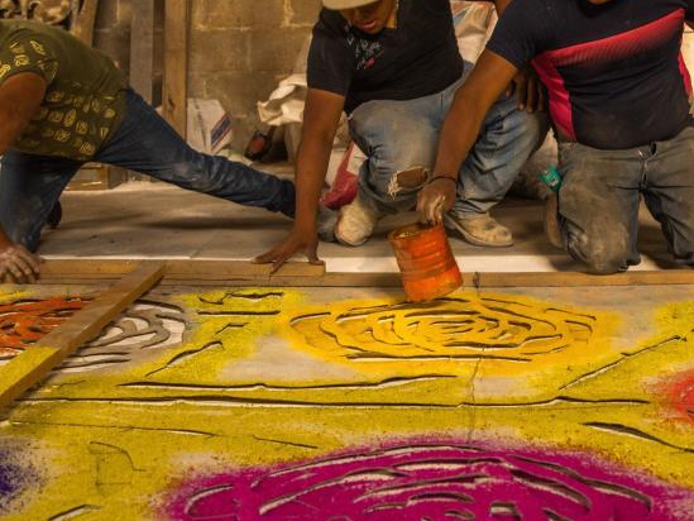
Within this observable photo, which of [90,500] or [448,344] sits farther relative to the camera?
[448,344]

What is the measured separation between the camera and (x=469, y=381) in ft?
8.70

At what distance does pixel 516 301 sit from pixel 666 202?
651mm

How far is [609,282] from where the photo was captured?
3.40 metres

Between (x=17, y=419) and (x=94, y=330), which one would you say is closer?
(x=17, y=419)

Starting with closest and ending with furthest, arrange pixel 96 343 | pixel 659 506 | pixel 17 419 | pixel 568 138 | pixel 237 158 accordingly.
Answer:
pixel 659 506 < pixel 17 419 < pixel 96 343 < pixel 568 138 < pixel 237 158

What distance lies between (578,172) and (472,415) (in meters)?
1.37

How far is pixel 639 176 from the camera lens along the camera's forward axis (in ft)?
11.8

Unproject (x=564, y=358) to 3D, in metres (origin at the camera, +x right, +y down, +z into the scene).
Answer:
(0.50, 0.23, 2.77)

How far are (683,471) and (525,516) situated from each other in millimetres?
344

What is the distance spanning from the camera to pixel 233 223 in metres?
4.72

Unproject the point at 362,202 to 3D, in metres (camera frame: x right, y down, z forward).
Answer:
(0.05, -0.20, 4.17)

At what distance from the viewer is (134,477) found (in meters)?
2.18

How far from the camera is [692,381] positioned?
2.57 m

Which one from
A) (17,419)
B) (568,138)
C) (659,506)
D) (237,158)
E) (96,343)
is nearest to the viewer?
(659,506)

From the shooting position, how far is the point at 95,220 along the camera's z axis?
4.88 metres

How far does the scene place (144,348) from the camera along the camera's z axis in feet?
9.78

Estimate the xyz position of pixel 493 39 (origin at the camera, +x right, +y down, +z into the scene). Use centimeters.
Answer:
(40, -61, 334)

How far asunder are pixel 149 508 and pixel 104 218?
3.02m

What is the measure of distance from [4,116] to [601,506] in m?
2.05

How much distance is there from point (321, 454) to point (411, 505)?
0.93 ft

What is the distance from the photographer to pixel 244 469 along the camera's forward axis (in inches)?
86.5
